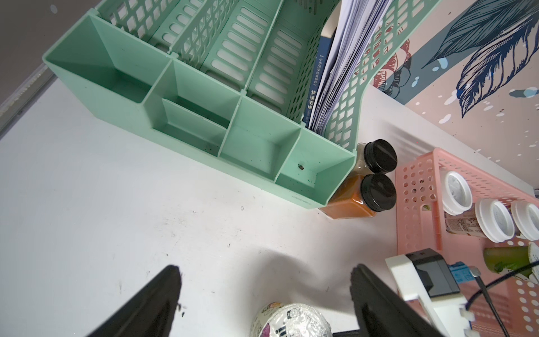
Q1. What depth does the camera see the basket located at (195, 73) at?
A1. Around 8.1 inches.

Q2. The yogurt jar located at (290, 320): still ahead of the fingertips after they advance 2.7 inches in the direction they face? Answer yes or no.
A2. No.

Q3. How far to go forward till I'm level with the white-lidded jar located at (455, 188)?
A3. Around 8.2 inches.

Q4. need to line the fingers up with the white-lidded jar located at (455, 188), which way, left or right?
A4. Right.

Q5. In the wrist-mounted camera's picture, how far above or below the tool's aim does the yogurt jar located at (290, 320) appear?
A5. 5.4 inches down.

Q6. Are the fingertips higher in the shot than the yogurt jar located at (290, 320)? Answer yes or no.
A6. Yes.

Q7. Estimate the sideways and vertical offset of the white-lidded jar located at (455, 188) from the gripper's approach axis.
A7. 12.8 inches to the right; 3.7 inches down.

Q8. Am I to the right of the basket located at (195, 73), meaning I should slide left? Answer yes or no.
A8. Yes.

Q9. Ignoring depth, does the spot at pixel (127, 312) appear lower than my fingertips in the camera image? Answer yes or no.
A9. Yes.

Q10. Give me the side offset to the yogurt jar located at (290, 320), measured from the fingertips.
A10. 1.0 inches to the right.

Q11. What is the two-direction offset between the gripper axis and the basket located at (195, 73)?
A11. 3.0 inches to the left; 3.1 inches up.

